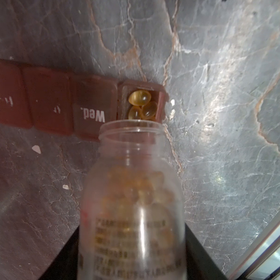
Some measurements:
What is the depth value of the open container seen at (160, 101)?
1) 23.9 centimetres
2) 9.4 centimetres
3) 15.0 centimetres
2
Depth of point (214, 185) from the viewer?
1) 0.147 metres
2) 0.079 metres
1
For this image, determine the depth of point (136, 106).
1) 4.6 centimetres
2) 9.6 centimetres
2
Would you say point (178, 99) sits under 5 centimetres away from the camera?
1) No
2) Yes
1
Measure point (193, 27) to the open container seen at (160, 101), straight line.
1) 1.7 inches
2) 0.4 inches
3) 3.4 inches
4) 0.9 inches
1
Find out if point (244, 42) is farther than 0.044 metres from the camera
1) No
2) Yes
2
